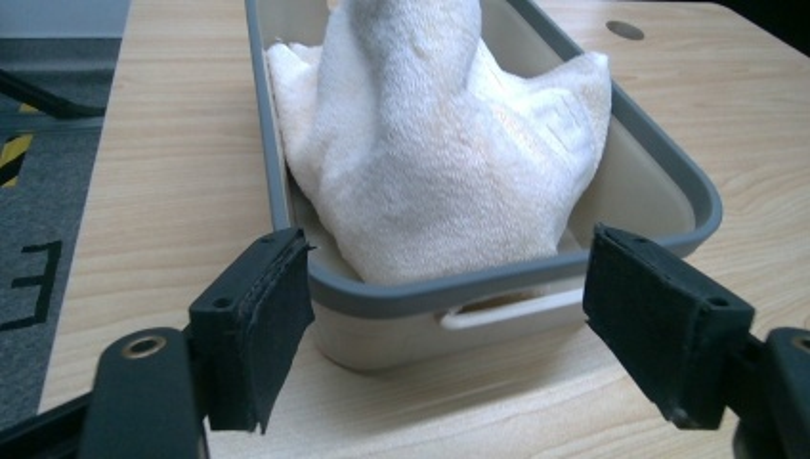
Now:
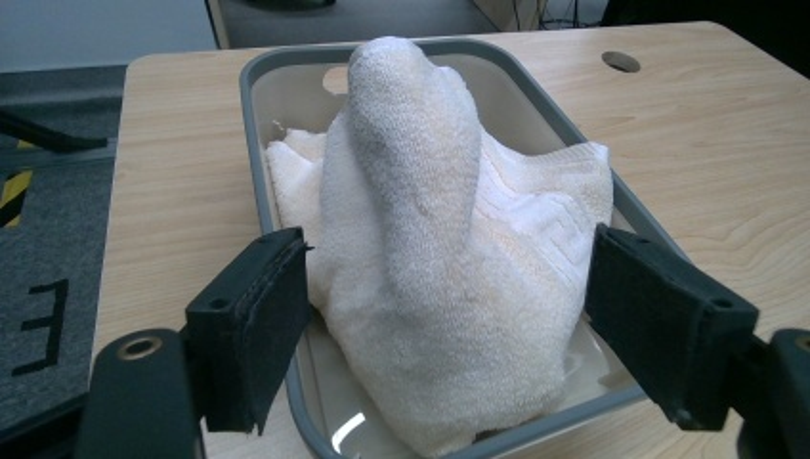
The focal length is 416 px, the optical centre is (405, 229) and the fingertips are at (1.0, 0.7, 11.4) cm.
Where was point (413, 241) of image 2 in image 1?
[408, 82]
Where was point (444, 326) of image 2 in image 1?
[435, 164]
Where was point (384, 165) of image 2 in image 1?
[383, 21]
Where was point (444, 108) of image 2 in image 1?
out of view
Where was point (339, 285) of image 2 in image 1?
[331, 156]
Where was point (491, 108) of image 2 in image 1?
[493, 37]
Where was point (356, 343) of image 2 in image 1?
[345, 207]
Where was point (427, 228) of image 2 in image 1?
[422, 68]
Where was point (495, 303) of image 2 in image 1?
[488, 150]
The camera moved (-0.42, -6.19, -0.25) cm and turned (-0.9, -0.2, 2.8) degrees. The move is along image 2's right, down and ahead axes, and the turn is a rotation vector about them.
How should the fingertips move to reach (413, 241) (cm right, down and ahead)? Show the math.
Match in image 1: (408, 82)
Lens distortion: small
Without the rotation = (408, 82) rotated by (0.9, 0.2, -2.8) degrees = (402, 75)
Disparity in y = 75 - 241 = -166 px
Pixels from centre = 75 - 229 = -154 px
Depth = (focal length * move down - pixels from centre * move ahead) / disparity = (416 * (-6.19) - (-154) * (-0.25)) / (-166) = (-2575.04 - 38.5) / (-166) = -2613.54 / (-166) = 15.7 cm
Right of the camera = (x - centre x) * depth / focal length = (413 - 405) * 15.7 / 416 = 0.3 cm
Down from the camera = (y - centre y) * depth / focal length = (241 - 229) * 15.7 / 416 = 0.5 cm
Offset = (right, down, depth) - fingertips = (0.3, 0.5, 15.7) - (1.0, 0.7, 11.4) = (-0.7, -0.2, 4.3) cm
Would the fingertips close on that exact spot? no
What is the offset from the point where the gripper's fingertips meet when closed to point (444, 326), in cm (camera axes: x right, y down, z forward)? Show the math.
Match in image 1: (435, 164)
Lens distortion: small
Without the rotation = (435, 164) rotated by (0.9, 0.2, -2.8) degrees = (433, 156)
Disparity in y = 156 - 326 = -170 px
Pixels from centre = 156 - 229 = -73 px
Depth = (focal length * move down - pixels from centre * move ahead) / disparity = (416 * (-6.19) - (-73) * (-0.25)) / (-170) = (-2575.04 - 18.25) / (-170) = -2593.29 / (-170) = 15.3 cm
Right of the camera = (x - centre x) * depth / focal length = (444 - 405) * 15.3 / 416 = 1.4 cm
Down from the camera = (y - centre y) * depth / focal length = (326 - 229) * 15.3 / 416 = 3.6 cm
Offset = (right, down, depth) - fingertips = (1.4, 3.6, 15.3) - (1.0, 0.7, 11.4) = (0.4, 2.9, 3.9) cm
Would the fingertips close on that exact spot? no
